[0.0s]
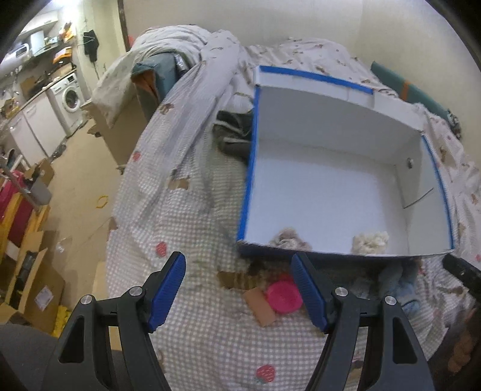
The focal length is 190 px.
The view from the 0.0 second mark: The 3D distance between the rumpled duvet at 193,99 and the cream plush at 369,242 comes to 50.0 centimetres.
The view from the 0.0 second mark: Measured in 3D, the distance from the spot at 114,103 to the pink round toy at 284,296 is 77.3 centimetres.
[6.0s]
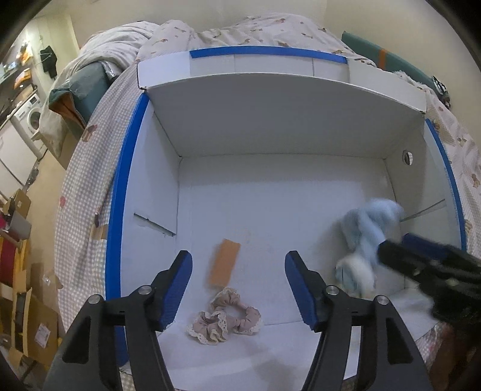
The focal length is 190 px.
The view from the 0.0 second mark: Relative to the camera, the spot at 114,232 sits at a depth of 27.6 centimetres.
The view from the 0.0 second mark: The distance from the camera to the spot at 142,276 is 23.1 centimetres.
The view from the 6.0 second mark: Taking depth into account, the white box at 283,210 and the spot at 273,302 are 10.8 centimetres apart.
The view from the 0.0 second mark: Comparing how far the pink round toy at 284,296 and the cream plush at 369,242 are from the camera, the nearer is the pink round toy.
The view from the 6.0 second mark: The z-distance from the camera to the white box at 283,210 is 21.7 centimetres.
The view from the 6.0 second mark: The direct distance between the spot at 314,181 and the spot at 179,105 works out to 18.6 centimetres.
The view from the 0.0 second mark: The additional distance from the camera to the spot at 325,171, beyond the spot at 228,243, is 4.7 centimetres.
